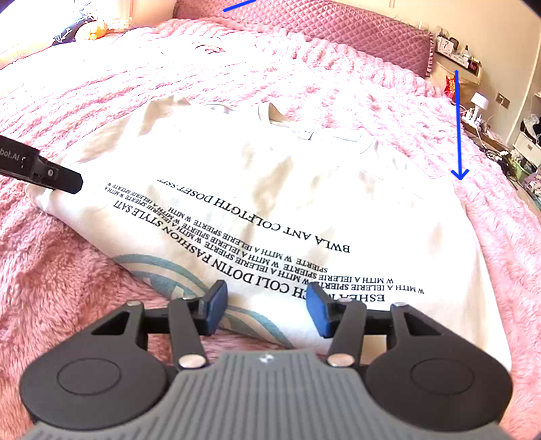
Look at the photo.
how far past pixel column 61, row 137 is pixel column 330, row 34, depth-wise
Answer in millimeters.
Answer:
1031 mm
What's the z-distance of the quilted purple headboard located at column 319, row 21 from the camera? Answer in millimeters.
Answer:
1275 mm
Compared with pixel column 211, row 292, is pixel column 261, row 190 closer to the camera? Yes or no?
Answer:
No
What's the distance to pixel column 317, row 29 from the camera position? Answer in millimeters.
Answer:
1307 mm
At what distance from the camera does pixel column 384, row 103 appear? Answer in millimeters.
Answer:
681 mm
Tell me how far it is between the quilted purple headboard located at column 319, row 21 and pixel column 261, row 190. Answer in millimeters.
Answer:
1768 mm
